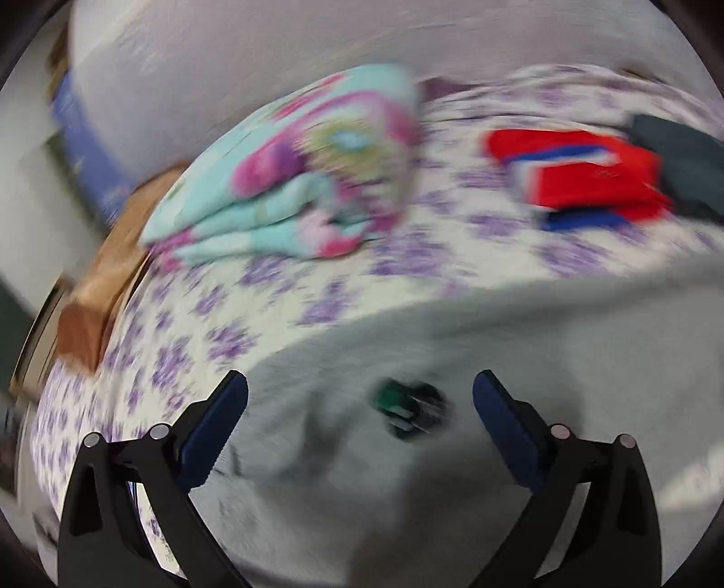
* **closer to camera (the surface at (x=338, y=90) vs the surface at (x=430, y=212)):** surface at (x=430, y=212)
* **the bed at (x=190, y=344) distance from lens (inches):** 10.2
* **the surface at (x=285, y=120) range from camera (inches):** 12.0
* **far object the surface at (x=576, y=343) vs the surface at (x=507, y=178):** surface at (x=507, y=178)
